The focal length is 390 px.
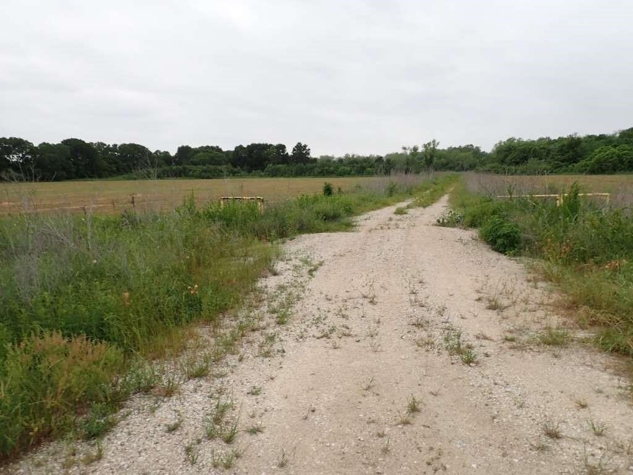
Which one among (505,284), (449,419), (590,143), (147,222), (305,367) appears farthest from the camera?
(590,143)

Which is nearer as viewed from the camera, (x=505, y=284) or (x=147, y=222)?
(x=505, y=284)

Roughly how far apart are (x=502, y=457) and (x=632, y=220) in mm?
6542

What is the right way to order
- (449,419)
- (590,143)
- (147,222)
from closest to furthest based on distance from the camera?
(449,419) < (147,222) < (590,143)

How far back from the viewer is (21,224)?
5996mm

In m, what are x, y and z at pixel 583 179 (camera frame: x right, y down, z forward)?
(14.01, -3.03, 20.50)

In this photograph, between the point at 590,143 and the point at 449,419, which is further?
the point at 590,143

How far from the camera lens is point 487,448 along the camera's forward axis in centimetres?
247

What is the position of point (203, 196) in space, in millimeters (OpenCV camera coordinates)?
(-3777, -1376, 13070)

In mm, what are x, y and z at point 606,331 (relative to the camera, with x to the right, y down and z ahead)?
(2841, 917, 3822)

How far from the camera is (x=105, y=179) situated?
19.0 m

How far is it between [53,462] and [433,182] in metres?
40.1

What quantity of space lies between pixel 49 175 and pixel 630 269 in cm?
1126

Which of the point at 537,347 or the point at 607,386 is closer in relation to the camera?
the point at 607,386

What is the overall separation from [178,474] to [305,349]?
183 centimetres

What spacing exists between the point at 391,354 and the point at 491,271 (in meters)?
3.57

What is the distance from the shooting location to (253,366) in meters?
3.63

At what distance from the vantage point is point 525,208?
973 cm

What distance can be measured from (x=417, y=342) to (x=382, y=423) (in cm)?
142

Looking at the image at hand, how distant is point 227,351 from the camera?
390 cm

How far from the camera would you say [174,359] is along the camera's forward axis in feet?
12.2

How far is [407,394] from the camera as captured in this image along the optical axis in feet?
10.1

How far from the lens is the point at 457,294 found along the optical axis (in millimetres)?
5465
